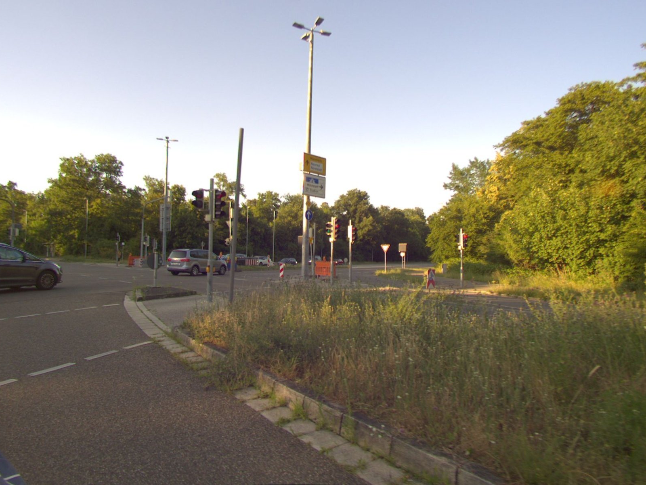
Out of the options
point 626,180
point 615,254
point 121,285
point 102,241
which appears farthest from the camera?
point 102,241

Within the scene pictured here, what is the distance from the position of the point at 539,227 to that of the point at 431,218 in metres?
21.6

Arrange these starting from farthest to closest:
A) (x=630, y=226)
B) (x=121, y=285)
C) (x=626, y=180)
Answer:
(x=626, y=180), (x=630, y=226), (x=121, y=285)

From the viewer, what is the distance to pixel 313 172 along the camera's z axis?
22.4m

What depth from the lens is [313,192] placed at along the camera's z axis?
22352 mm

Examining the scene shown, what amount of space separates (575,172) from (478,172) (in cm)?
2952

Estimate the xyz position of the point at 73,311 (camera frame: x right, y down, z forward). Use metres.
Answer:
(-5.98, 1.59, 9.29)

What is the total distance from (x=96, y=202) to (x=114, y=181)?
8984 mm

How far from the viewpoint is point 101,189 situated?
75.2m

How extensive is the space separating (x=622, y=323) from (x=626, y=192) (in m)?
22.1

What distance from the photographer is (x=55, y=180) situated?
7048cm

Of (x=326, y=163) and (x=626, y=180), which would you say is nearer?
(x=326, y=163)

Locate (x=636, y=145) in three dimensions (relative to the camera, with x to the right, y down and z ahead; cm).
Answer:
(1709, -516, 2317)

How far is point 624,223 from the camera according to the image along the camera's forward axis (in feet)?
75.2

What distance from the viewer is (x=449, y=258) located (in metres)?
46.2

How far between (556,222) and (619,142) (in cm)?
521

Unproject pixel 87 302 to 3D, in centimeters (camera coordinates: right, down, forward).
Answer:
(-661, 163, 1088)

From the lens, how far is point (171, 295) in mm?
12444

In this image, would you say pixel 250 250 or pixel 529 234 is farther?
pixel 250 250

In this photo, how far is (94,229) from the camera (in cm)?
6525

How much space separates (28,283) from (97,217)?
2454 inches

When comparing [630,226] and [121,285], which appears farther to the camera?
[630,226]

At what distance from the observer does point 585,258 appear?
81.4 feet
